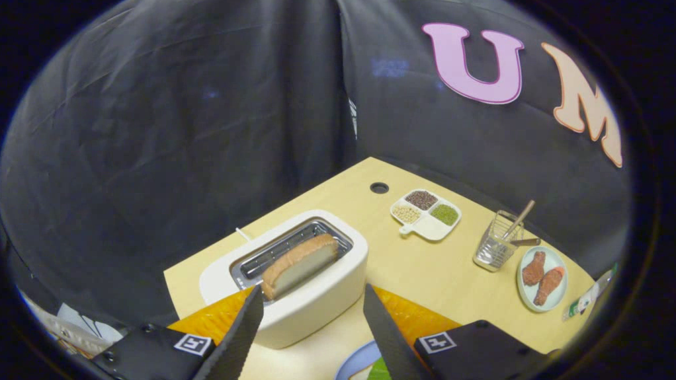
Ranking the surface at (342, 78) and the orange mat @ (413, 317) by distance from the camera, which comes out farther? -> The surface at (342, 78)
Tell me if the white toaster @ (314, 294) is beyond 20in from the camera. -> No
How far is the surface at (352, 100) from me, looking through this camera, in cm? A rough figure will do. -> 84cm
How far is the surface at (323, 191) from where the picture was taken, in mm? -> 658mm
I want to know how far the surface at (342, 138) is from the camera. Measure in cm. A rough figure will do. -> 95cm
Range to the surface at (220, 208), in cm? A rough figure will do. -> 70cm
